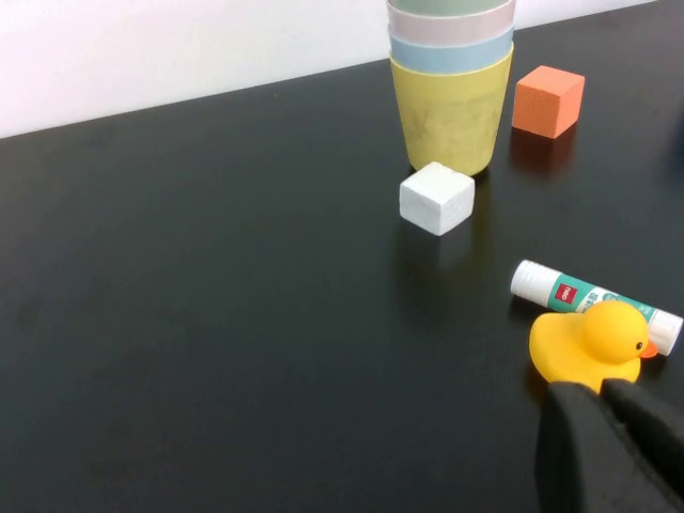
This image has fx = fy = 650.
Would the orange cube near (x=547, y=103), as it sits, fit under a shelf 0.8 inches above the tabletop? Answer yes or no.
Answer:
no
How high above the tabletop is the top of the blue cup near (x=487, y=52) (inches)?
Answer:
3.9 inches
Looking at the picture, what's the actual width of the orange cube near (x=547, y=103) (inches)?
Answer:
2.1 inches
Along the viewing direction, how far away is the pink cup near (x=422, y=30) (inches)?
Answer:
15.2 inches
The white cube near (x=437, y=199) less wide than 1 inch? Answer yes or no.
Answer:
no
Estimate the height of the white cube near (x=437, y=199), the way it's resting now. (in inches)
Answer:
1.0 inches
